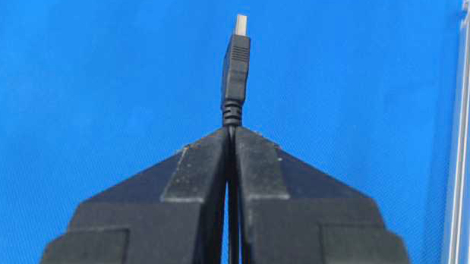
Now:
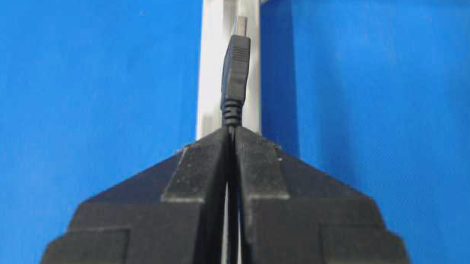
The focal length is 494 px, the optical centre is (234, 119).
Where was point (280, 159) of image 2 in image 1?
on the gripper
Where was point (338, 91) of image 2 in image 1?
out of view
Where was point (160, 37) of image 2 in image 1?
[416, 87]
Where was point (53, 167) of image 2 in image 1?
hidden
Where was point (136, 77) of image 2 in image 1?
[392, 120]
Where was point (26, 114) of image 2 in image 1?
[292, 131]
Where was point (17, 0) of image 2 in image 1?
[287, 23]
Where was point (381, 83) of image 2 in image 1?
out of view
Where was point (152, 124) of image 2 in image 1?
[405, 168]
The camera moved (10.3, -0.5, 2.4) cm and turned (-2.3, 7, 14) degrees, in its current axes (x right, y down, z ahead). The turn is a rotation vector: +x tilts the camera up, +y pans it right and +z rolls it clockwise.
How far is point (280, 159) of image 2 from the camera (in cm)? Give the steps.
Match in image 1: it moves with the camera, so can't triangulate
Estimated depth ≈ 11.2 cm
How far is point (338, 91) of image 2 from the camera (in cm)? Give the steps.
Match in image 1: out of view, so can't triangulate
Estimated depth ≈ 26.7 cm
